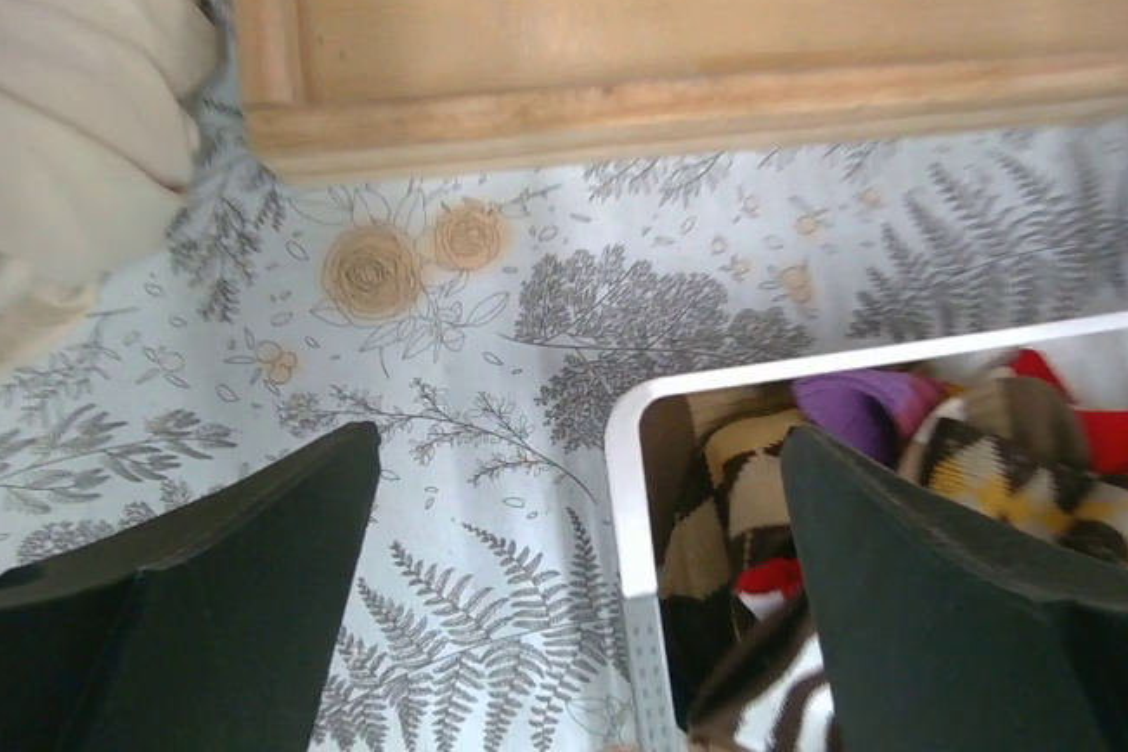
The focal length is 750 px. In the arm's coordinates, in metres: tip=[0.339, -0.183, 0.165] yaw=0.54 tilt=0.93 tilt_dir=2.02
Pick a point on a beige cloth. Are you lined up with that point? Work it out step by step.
Beige cloth: pixel (35, 37)
Where the gripper would land if lowered straight down: (535, 409)
Gap right in the image: about -0.146 m
Gap up in the image: about 0.106 m
Image right, in the arm's axes = (cos(yaw), sin(yaw)) = (cos(0.54), sin(0.54)) = (0.858, 0.514)
Image up, in the arm's axes = (-sin(yaw), cos(yaw)) = (-0.514, 0.858)
Move = gap right * image right + gap up * image up = -0.146 * (0.858, 0.514) + 0.106 * (-0.514, 0.858) = (-0.180, 0.016) m
Goal = tip + move = (0.339, -0.183) + (-0.180, 0.016) = (0.159, -0.167) m
Length of the move = sqrt((-0.180)^2 + 0.016^2) = 0.181 m
Lined up (within 0.02 m)? 0.181 >= 0.02, so no
